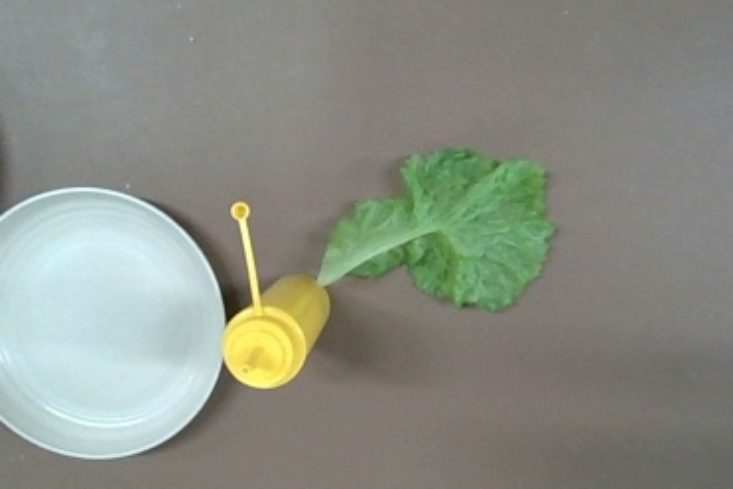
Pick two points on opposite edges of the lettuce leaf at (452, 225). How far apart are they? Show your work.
Actual size: about 14.1 cm
Edges: (354, 210), (549, 240)
Apparent size = sqrt((549 - 354)^2 + (240 - 210)^2) = 197 px
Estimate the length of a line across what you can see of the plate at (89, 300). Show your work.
Actual size: about 19.8 cm
Edges: (89, 188), (89, 458)
Apparent size = 458 - 188 = 270 px
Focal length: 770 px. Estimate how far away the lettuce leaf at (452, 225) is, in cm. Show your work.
Depth = focal length * actual size / apparent size = 770 * 14.1 / 197 = 55.1 cm
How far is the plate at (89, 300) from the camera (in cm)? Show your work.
Depth = focal length * actual size / apparent size = 770 * 19.8 / 270 = 56.5 cm
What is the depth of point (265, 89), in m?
0.548
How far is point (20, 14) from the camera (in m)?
0.544
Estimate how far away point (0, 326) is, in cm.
56.1
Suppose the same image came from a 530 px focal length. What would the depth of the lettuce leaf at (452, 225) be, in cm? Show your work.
Depth = focal length * actual size / apparent size = 530 * 14.1 / 197 = 37.9 cm
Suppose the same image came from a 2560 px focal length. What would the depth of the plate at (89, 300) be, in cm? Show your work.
Depth = focal length * actual size / apparent size = 2560 * 19.8 / 270 = 187.7 cm
